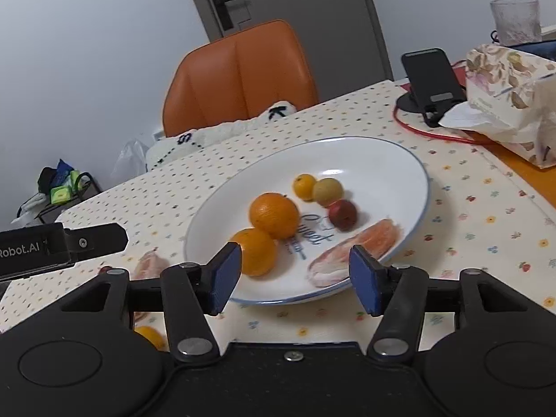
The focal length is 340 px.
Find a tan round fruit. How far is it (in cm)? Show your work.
Pixel: (327, 191)
Opposite edges: (314, 199), (340, 183)
Size in the image = sqrt((340 - 314)**2 + (199 - 183)**2) = 31 px
Real size ~ 2.7 cm
Distance = focal length * real size / size in the image = 340 * 2.7 / 31 = 29.6 cm
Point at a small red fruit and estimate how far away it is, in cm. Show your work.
Pixel: (342, 213)
Opposite edges: (332, 203), (354, 225)
Size in the image = sqrt((354 - 332)**2 + (225 - 203)**2) = 31 px
Real size ~ 2.6 cm
Distance = focal length * real size / size in the image = 340 * 2.6 / 31 = 28.5 cm
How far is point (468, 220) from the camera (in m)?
0.233
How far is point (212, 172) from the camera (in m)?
0.478
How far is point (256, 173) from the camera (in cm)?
34.9
